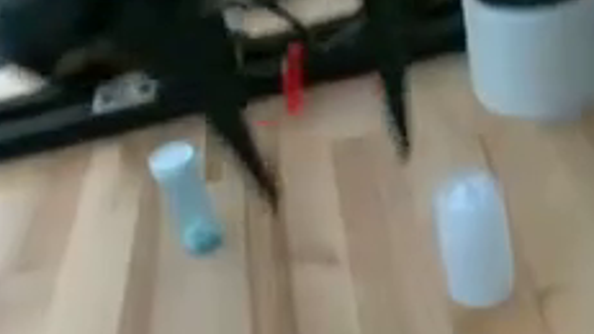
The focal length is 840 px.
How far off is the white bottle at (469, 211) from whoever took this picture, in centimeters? Depth: 37.8 centimeters.
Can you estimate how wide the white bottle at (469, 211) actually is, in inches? About 1.2 inches, judging by the image.
